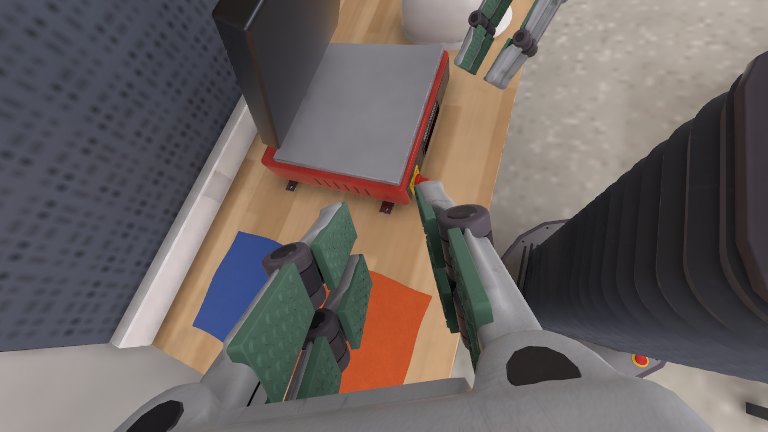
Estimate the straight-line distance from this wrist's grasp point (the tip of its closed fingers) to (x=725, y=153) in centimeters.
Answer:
38.0

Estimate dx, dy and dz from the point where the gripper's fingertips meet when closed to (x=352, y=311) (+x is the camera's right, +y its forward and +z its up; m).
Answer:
(-0.016, -0.015, -0.021)

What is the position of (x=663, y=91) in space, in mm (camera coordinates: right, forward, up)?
(1465, 1449, 653)

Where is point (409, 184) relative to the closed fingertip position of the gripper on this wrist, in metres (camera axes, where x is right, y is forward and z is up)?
(0.048, 0.427, 0.081)

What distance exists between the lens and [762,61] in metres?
0.274

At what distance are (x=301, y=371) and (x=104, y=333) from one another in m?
0.777

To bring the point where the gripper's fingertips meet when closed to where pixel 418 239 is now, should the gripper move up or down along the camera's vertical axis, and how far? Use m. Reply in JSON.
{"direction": "down", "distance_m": 0.031}

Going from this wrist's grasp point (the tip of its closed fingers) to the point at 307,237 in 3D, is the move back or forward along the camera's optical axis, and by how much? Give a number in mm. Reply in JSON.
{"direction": "back", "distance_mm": 25}

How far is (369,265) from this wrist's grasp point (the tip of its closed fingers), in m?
0.466

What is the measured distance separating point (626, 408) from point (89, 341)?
2.796 ft

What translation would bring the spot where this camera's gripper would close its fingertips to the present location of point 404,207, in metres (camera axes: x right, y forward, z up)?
(0.042, 0.481, 0.037)

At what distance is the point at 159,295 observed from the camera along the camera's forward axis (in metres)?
0.637

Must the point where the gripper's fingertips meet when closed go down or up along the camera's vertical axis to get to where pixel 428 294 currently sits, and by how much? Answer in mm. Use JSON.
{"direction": "down", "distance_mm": 135}

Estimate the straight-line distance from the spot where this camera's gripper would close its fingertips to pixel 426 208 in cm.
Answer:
3.7

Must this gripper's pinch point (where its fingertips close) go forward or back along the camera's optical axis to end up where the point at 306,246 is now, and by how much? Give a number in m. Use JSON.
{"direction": "back", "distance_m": 0.033}

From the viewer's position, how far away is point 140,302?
610mm

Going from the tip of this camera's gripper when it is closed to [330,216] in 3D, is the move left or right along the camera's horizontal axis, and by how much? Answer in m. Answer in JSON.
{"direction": "left", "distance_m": 0.026}

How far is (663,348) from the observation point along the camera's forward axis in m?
0.490

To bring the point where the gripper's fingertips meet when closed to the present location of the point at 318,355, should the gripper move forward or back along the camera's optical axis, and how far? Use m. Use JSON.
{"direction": "back", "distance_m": 0.039}

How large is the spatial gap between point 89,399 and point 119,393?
59 millimetres
